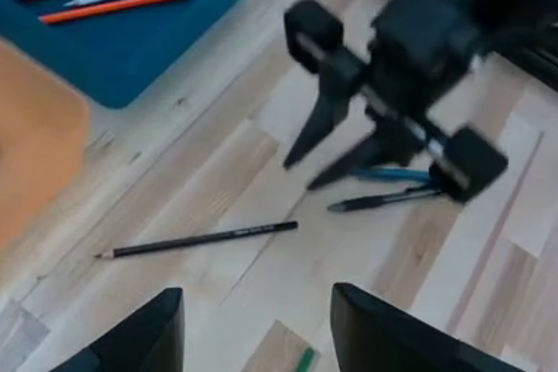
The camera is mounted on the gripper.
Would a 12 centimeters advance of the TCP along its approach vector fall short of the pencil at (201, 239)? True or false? True.
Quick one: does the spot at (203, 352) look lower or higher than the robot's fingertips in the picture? Lower.
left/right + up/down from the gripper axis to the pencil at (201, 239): Left by 2.1 centimeters, down by 9.2 centimeters.
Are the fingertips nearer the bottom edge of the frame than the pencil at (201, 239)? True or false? True.
